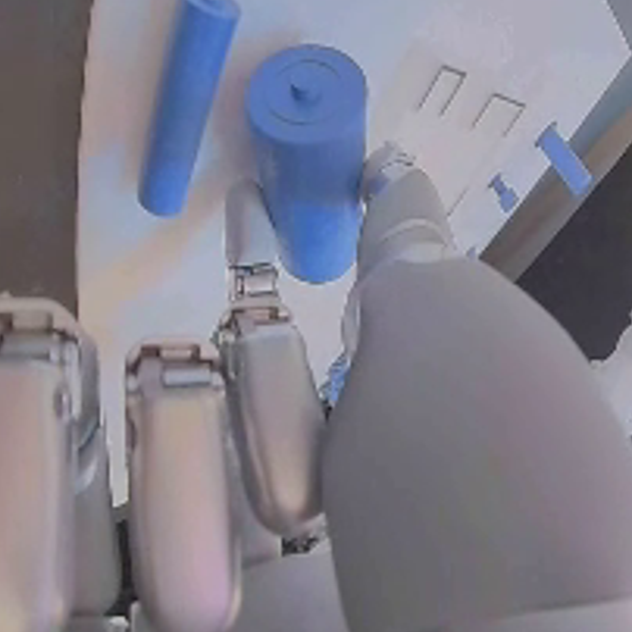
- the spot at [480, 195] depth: 0.273 m
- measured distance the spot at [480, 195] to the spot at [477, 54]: 0.123 m
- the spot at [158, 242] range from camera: 0.137 m
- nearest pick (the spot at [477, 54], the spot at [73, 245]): The spot at [73, 245]
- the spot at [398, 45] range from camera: 0.134 m
